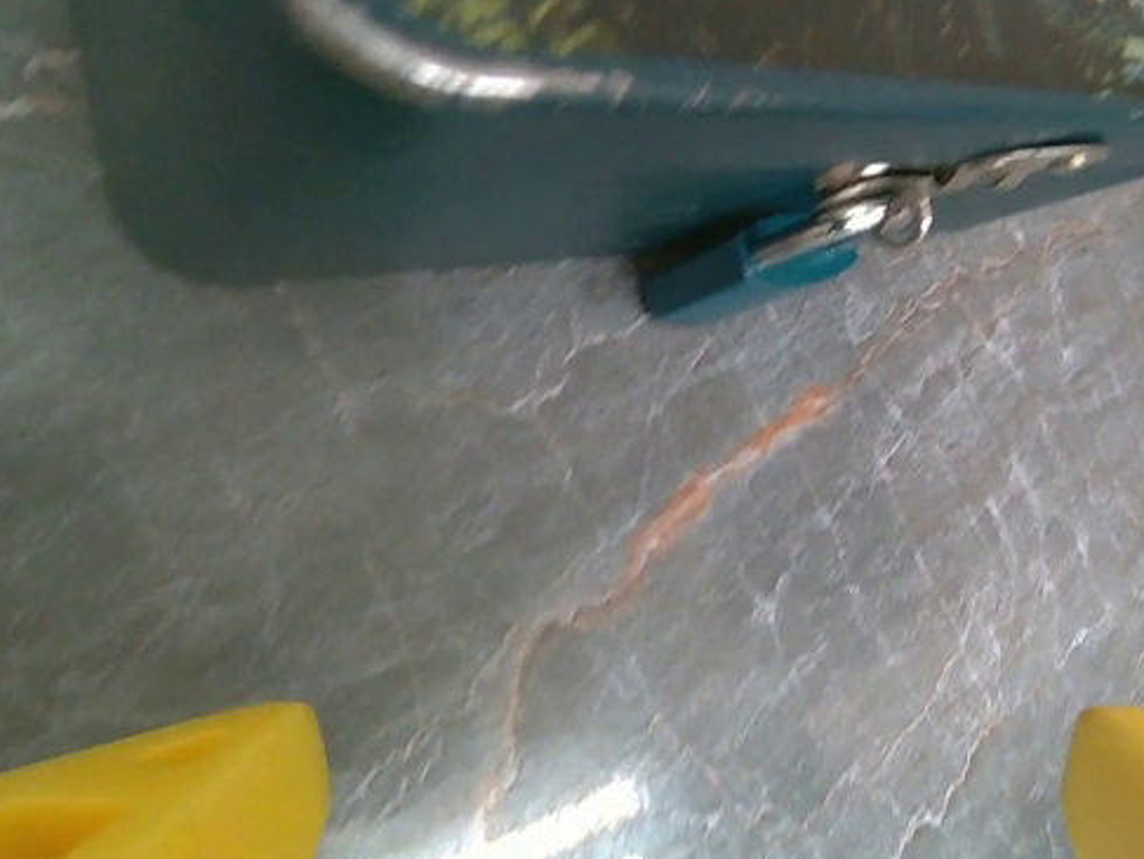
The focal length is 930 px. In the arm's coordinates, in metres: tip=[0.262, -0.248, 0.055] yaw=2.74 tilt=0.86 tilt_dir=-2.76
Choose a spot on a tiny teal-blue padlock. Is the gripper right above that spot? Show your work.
Tiny teal-blue padlock: pixel (754, 264)
Going straight down, the gripper lands at: (493, 687)
Offset right in the picture ~ 0.024 m
Offset up in the picture ~ 0.058 m
Picture right, in the arm's axes = (cos(yaw), sin(yaw)) = (cos(2.74), sin(2.74)) = (-0.920, 0.391)
Picture up, in the arm's axes = (-sin(yaw), cos(yaw)) = (-0.391, -0.920)
Move = offset right * picture right + offset up * picture up = 0.024 * (-0.920, 0.391) + 0.058 * (-0.391, -0.920) = (-0.045, -0.044) m
New position = tip + move = (0.262, -0.248) + (-0.045, -0.044) = (0.217, -0.292) m
Length of the move = sqrt((-0.045)**2 + (-0.044)**2) = 0.063 m
Lined up (within 0.02 m)? 0.063 >= 0.02, so no
